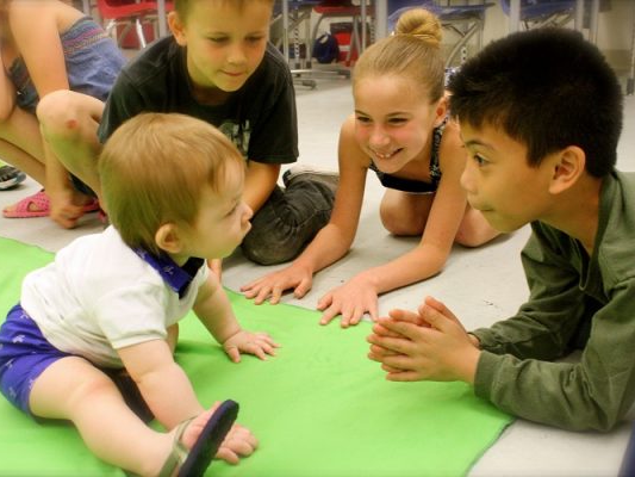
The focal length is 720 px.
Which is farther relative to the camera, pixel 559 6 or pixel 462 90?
pixel 559 6

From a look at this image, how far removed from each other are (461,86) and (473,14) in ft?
9.72

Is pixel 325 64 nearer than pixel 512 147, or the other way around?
pixel 512 147

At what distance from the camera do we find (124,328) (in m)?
0.79

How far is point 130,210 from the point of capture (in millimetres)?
833

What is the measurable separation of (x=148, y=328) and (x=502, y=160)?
445 millimetres

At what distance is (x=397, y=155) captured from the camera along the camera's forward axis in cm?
130

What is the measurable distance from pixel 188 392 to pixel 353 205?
713mm

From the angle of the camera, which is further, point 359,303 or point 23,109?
point 23,109

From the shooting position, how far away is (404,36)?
1.32 metres

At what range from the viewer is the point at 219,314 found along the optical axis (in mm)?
1040

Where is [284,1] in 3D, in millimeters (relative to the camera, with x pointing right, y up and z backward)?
(-193, 1370, -4194)

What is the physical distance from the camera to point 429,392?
936mm

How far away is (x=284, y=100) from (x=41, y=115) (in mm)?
521

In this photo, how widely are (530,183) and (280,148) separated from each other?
73 centimetres

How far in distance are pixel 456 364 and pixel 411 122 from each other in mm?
530

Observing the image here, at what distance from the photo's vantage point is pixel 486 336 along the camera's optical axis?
989mm

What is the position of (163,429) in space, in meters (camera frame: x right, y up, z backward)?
(-0.18, -0.23, -0.86)

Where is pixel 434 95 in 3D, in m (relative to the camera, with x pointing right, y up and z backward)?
(0.21, 0.25, -1.29)

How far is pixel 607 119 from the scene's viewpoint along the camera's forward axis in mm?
795

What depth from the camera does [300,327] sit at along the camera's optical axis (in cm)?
116

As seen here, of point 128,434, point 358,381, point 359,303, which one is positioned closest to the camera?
point 128,434

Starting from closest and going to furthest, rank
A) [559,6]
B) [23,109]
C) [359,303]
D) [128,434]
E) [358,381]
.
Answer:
[128,434] → [358,381] → [359,303] → [23,109] → [559,6]
